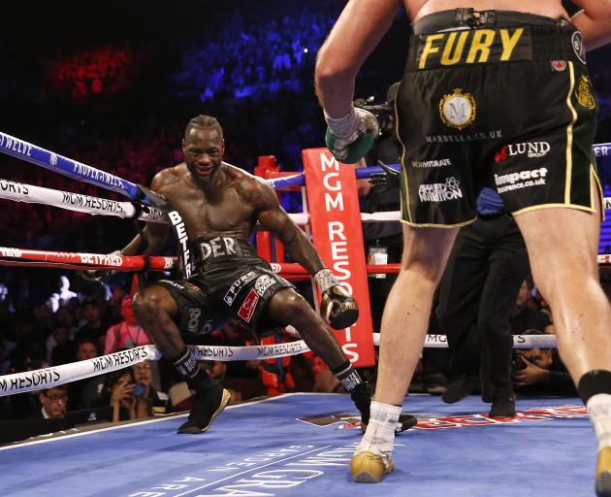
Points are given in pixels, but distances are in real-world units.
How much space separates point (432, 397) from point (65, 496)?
5.84 ft

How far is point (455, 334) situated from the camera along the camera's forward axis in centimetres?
261

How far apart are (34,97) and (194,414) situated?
759cm

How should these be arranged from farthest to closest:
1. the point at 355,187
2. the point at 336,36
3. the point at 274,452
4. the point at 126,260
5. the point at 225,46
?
the point at 225,46 > the point at 355,187 > the point at 126,260 > the point at 274,452 > the point at 336,36

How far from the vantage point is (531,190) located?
1.12 meters

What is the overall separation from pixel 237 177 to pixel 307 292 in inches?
143

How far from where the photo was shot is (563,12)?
1200mm

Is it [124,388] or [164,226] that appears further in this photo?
[124,388]

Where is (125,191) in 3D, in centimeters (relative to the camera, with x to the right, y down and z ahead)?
(-48, -15, 213)

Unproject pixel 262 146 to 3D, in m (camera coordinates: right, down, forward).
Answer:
(-0.42, -1.00, 7.78)

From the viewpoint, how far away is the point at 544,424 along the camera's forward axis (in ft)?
6.51

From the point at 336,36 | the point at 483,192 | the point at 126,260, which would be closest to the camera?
the point at 336,36

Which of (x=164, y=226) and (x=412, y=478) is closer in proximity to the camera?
(x=412, y=478)

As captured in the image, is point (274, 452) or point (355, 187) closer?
point (274, 452)

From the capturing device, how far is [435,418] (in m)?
2.14

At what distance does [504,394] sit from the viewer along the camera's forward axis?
2199 millimetres

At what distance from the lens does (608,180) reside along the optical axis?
614 centimetres

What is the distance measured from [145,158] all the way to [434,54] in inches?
291

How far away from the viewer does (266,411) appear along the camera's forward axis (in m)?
2.45

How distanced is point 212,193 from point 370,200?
3.73ft

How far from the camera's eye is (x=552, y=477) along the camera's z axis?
4.28 feet

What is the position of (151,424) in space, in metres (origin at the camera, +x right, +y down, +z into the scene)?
(-0.41, 0.47, 2.14)

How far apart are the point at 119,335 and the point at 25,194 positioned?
2.28 meters
